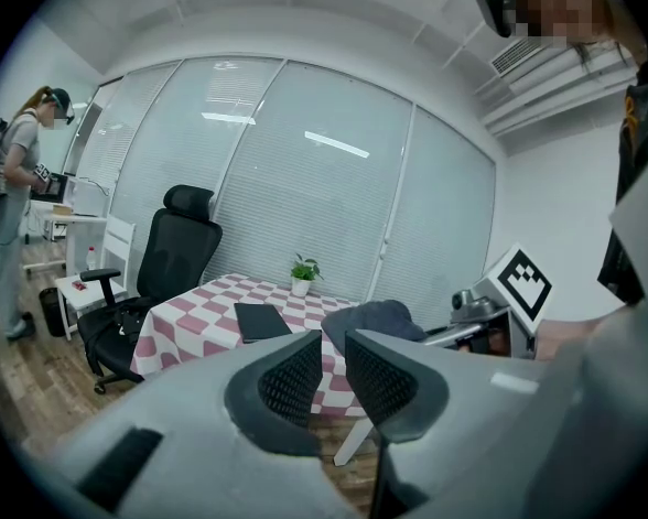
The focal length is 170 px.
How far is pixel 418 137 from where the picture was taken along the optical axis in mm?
988

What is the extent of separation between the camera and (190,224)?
2.652 ft

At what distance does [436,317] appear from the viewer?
1151 millimetres

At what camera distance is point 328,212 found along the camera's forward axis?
99.5cm

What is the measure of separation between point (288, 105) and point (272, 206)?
0.76 metres

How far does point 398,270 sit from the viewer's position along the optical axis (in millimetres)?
1068

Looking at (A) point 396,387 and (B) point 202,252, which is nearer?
(A) point 396,387

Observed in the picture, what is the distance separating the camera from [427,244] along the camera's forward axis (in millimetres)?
1075

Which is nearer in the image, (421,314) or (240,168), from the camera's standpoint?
(240,168)

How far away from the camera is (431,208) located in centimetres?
105.3

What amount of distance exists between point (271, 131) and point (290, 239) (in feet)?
2.42

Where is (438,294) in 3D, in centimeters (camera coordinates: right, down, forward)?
(88.9, 28.7, 112.9)

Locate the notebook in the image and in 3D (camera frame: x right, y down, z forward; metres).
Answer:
(260, 321), at (-0.204, 0.199, 0.506)

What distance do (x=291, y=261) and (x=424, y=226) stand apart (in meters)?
0.96

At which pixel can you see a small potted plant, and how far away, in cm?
(303, 272), 88.4 cm

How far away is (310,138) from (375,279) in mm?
1021

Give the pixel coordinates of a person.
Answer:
(10,193)

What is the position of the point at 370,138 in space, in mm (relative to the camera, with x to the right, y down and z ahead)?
(316, -842, 962)

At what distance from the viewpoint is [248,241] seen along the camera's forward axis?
972mm

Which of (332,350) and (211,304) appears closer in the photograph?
(332,350)
